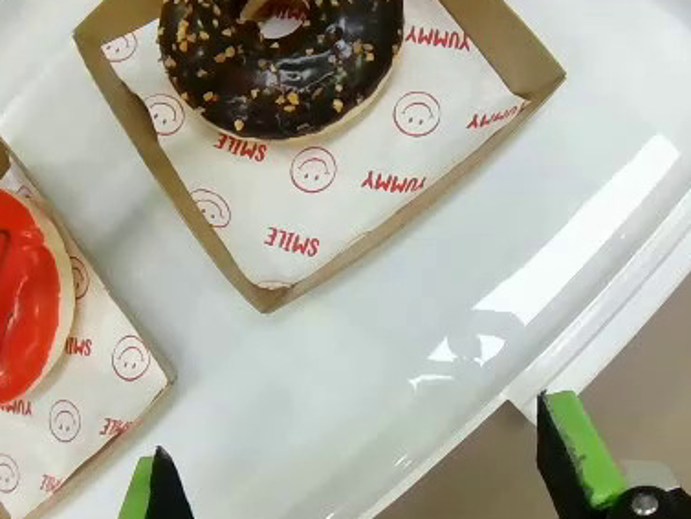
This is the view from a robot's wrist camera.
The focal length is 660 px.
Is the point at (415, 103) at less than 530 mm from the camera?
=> yes
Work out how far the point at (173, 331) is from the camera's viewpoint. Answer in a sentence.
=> The camera sees the point at (173, 331) at a depth of 248 mm.
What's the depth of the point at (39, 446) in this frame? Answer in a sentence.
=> In camera coordinates, the point at (39, 446) has a depth of 250 mm.
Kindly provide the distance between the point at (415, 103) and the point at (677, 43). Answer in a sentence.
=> The real-world distance between the point at (415, 103) and the point at (677, 43) is approximately 108 mm.
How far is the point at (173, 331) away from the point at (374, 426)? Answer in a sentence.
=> The direct distance between the point at (173, 331) and the point at (374, 426) works out to 84 mm.
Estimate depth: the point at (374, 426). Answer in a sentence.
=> From the lens, the point at (374, 426) is about 236 mm away.
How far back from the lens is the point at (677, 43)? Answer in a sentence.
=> Looking through the camera, the point at (677, 43) is about 225 mm away.
